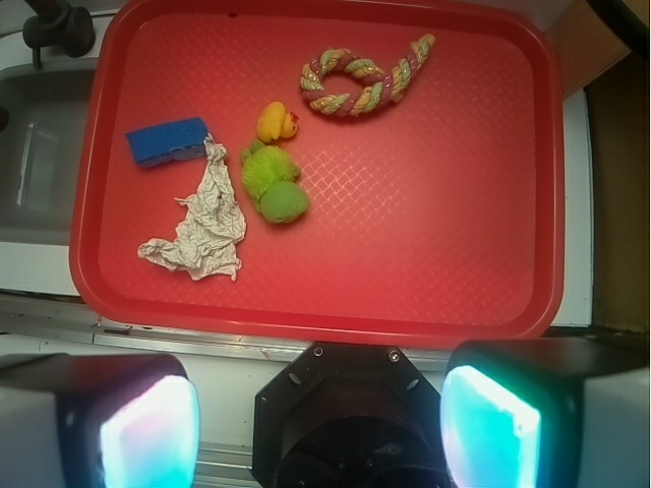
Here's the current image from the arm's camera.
Depth reading at the point at (49, 291)?
11.7 inches

From the camera, how far is the point at (539, 198)?
10.9 inches

please estimate depth for the point at (56, 177)
12.3 inches

Estimate the camera's range to the point at (436, 367).
10.7 inches

I'm wondering how far the point at (20, 46) is from the point at (539, 198).
21.2 inches

